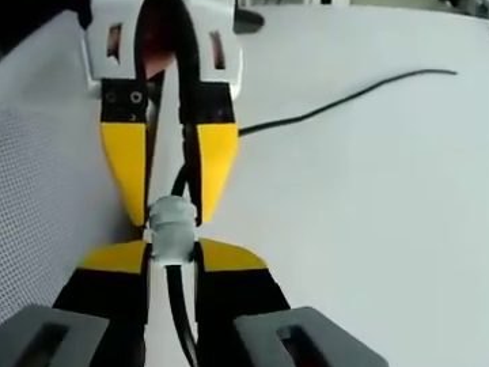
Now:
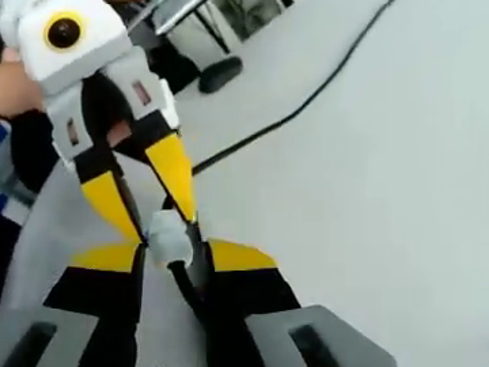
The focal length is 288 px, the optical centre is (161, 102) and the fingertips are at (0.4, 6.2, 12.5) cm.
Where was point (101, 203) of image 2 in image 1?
[117, 152]
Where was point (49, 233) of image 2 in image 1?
[6, 100]
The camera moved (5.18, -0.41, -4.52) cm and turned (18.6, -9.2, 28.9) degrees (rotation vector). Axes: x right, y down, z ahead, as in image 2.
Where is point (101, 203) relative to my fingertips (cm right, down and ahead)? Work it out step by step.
Same point in image 1: (117, 152)
Lens distortion: small
With the camera's turn undone = (117, 152) rotated by (-18.6, 9.2, -28.9) degrees = (218, 259)
Shift in x = 218 − 101 = 117 px
Pixels from centre = 218 − 161 = 57 px
Depth = (focal length × move right − pixels from centre × move ahead) / shift = (288 × 5.18 − 57 × (-4.52)) / 117 = (1491.84 − (-257.64)) / 117 = 1749.48 / 117 = 15.0 cm
Right of the camera ≈ -3.4 cm
Down from the camera ≈ 5.6 cm
Offset = (right, down, depth) − fingertips = (-3.4, 5.6, 15.0) − (0.4, 6.2, 12.5) = (-3.8, -0.6, 2.5) cm
Between the fingers? no
